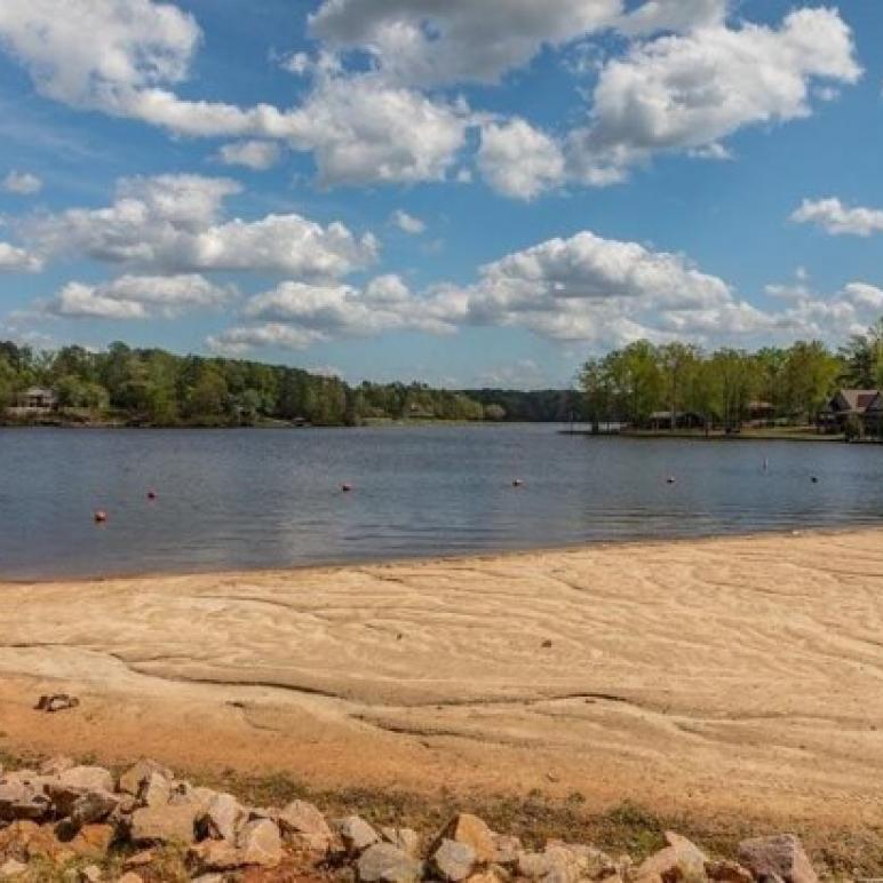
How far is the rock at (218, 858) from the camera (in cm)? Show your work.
Edge pixels: (191, 856), (239, 856)
Actual span ≈ 35.5 cm
Span in pixels = 239 - 191 = 48 px
Focal length ≈ 950 px
Distance = focal length · actual span / span in pixels = 950 · 35.5 / 48 = 702.6 cm
